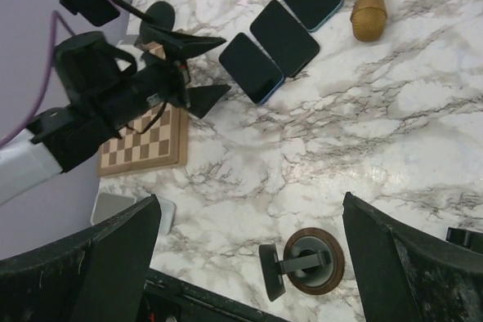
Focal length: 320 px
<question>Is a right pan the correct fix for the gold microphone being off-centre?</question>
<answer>yes</answer>
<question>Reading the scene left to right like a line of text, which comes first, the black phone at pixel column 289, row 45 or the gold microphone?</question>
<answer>the black phone</answer>
